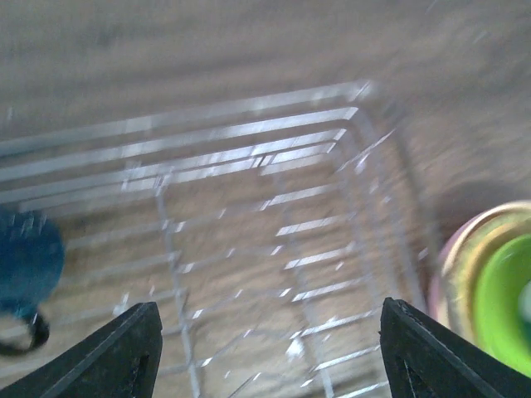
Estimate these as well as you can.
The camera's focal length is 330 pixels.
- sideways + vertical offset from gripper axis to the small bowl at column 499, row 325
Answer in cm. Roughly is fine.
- 20 cm right, then 15 cm down
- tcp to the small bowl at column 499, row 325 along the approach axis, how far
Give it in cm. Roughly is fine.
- 14 cm
